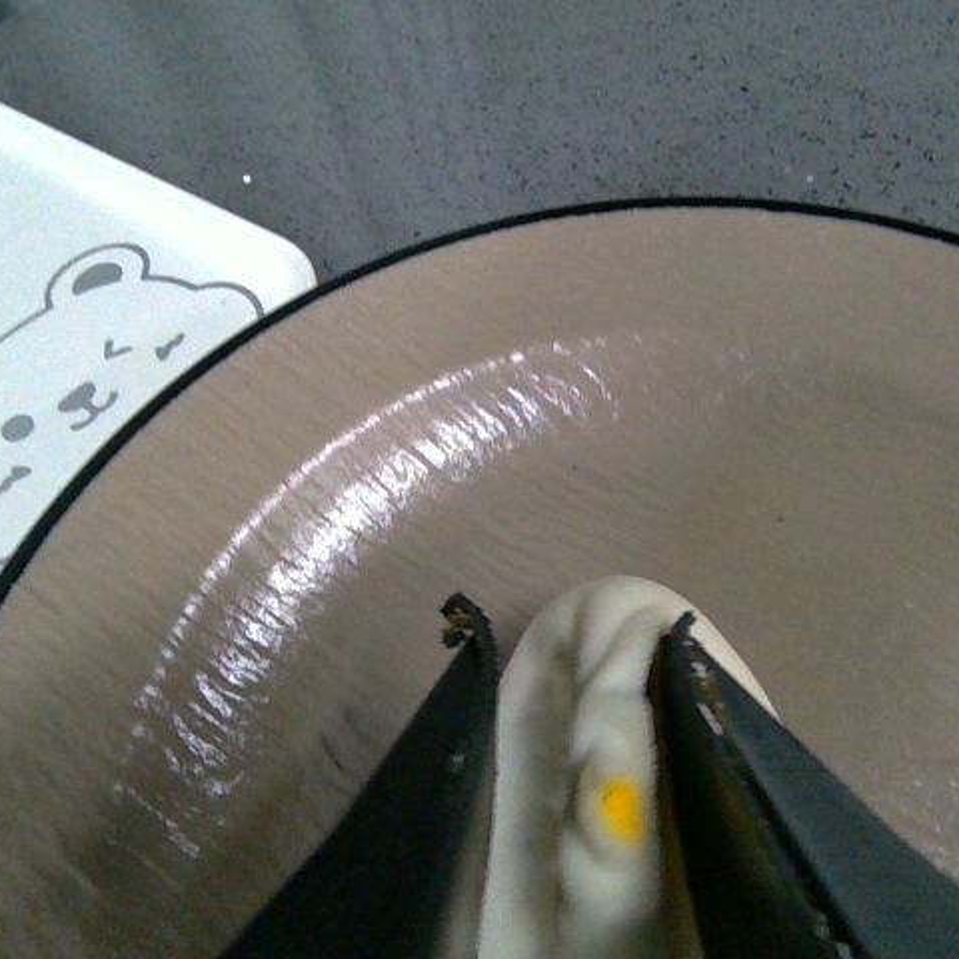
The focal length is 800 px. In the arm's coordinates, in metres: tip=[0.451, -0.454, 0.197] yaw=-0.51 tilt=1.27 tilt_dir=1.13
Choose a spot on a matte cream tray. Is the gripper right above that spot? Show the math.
Matte cream tray: at (40, 262)
Going straight down, the gripper lands at: (566, 659)
Gap right in the image: about -0.180 m
Gap up in the image: about 0.194 m
Image right, in the arm's axes = (cos(yaw), sin(yaw)) = (cos(-0.51), sin(-0.51)) = (0.873, -0.488)
Image up, in the arm's axes = (-sin(yaw), cos(yaw)) = (0.488, 0.873)
Move = gap right * image right + gap up * image up = -0.180 * (0.873, -0.488) + 0.194 * (0.488, 0.873) = (-0.062, 0.257) m
New position = tip + move = (0.451, -0.454) + (-0.062, 0.257) = (0.389, -0.197) m
Distance to move = sqrt((-0.062)^2 + 0.257^2) = 0.264 m
Lined up (within 0.02 m)? 0.264 >= 0.02, so no
